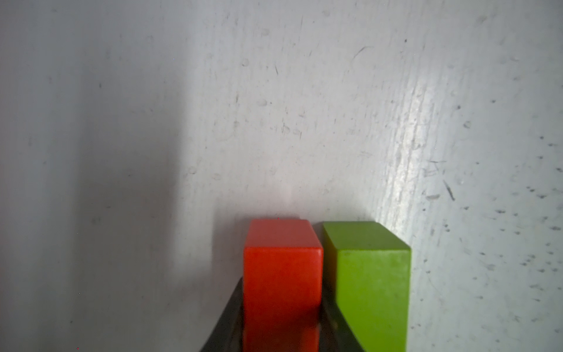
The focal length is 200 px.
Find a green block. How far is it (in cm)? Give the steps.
Location: (366, 254)
Opposite edges: (331, 286), (409, 286)
Apparent span = 409 - 331 = 78 px
True span ≈ 3.0 cm
Depth = focal length × true span / apparent span = 200 × 3.0 / 78 = 7.7 cm
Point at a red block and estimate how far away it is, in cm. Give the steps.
Location: (282, 279)
Opposite edges: (243, 285), (321, 285)
Apparent span = 321 - 243 = 78 px
True span ≈ 2.9 cm
Depth = focal length × true span / apparent span = 200 × 2.9 / 78 = 7.4 cm
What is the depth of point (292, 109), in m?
0.101
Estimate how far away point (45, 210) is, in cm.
11.1
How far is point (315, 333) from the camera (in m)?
0.076
